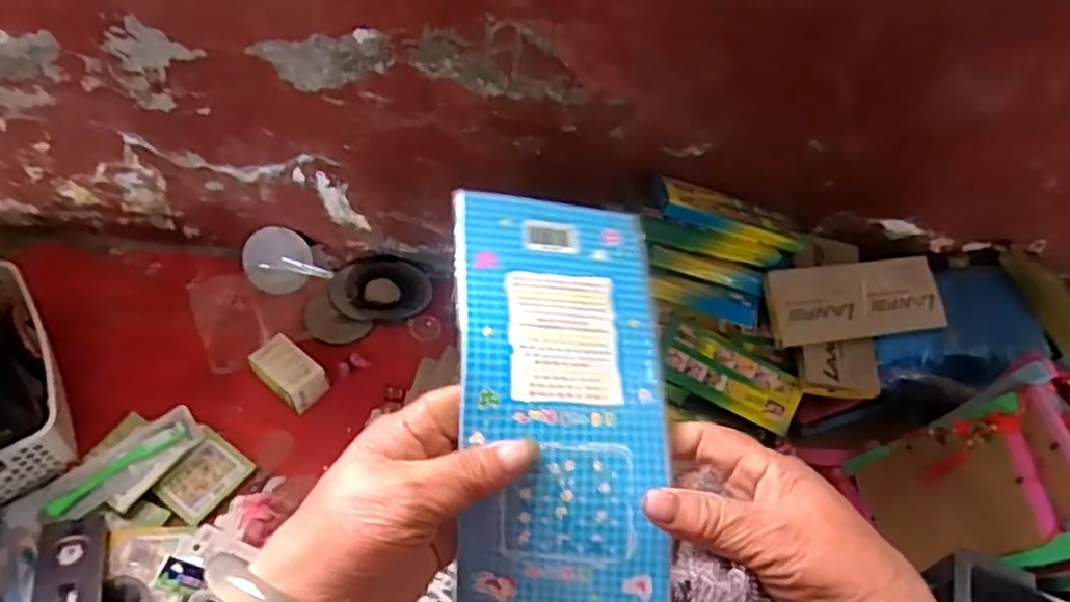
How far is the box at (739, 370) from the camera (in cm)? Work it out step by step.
Edges: (660, 342), (797, 409)
Actual size: about 17.6 cm
Apparent size = sqrt((797 - 660)^2 + (409 - 342)^2) = 153 px
Focal length: about 710 px
Depth = focal length * actual size / apparent size = 710 * 17.6 / 153 = 81.7 cm
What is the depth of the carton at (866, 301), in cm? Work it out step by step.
Edges: (768, 310), (938, 291)
Actual size: about 20.3 cm
Apparent size = sqrt((938 - 768)^2 + (310 - 291)^2) = 171 px
Depth = focal length * actual size / apparent size = 710 * 20.3 / 171 = 84.3 cm
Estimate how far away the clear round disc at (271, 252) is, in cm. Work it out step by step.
Edges: (240, 259), (313, 259)
Actual size: about 10.0 cm
Apparent size = 313 - 240 = 73 px
Depth = focal length * actual size / apparent size = 710 * 10.0 / 73 = 97.3 cm
